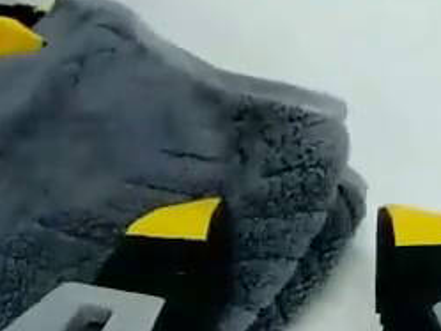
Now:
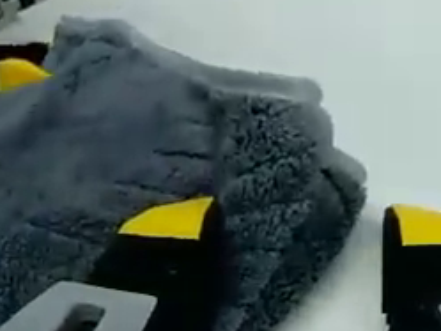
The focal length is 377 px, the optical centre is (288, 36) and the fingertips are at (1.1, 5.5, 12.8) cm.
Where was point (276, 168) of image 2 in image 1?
[306, 175]
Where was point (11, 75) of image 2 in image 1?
out of view
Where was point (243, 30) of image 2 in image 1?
[241, 29]
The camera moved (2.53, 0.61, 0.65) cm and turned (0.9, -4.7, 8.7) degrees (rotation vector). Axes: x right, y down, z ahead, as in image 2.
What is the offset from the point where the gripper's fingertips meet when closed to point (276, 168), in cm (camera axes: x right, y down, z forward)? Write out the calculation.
In image 1: (306, 175)
Lens distortion: small
Corrected for the turn = (306, 175) rotated by (-0.9, 4.7, -8.7) degrees = (359, 176)
Shift in x = 359 - 276 = 83 px
Pixels from centre = 359 - 288 = 71 px
Depth = (focal length × move right - pixels from centre × move ahead) / shift = (377 × 2.53 - 71 × 0.65) / 83 = (953.81 - 46.15) / 83 = 907.66 / 83 = 10.9 cm
Right of the camera ≈ -0.3 cm
Down from the camera ≈ 4.0 cm
Offset = (right, down, depth) - fingertips = (-0.3, 4.0, 10.9) - (1.1, 5.5, 12.8) = (-1.4, -1.5, -1.9) cm
Between the fingers? maybe
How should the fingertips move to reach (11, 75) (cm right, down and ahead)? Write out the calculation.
In image 1: out of view, so can't triangulate
Depth by eye ≈ 21.8 cm
Right of the camera ≈ -20.1 cm
Down from the camera ≈ 2.8 cm
Offset = (right, down, depth) - fingertips = (-20.1, 2.8, 21.8) - (1.1, 5.5, 12.8) = (-21.2, -2.7, 9.0) cm
Between the fingers? no
